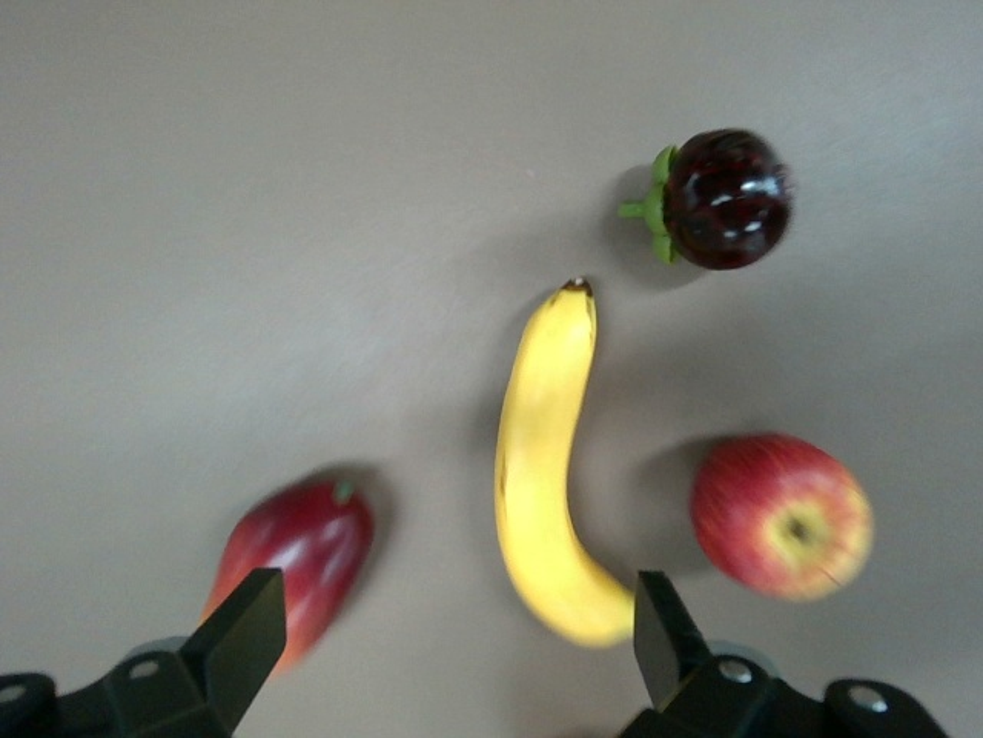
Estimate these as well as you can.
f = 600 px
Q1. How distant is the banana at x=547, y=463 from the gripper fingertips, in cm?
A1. roughly 12.5cm

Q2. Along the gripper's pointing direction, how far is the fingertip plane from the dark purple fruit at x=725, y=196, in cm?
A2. The dark purple fruit at x=725, y=196 is 9.7cm ahead.

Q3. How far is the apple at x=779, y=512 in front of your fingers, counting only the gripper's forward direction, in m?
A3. It's 0.091m.

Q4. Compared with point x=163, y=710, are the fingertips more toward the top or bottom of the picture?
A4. The fingertips are closer to the top edge than point x=163, y=710.

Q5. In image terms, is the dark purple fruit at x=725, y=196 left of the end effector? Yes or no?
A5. No.

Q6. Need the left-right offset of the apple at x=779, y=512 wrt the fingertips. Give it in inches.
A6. About 5.2in to the right.

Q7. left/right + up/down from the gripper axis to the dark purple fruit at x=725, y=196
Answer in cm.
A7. It's 10.7cm to the right and 13.0cm up in the gripper's frame.

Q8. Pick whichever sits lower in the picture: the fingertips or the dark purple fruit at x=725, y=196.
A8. The fingertips are lower in the picture.

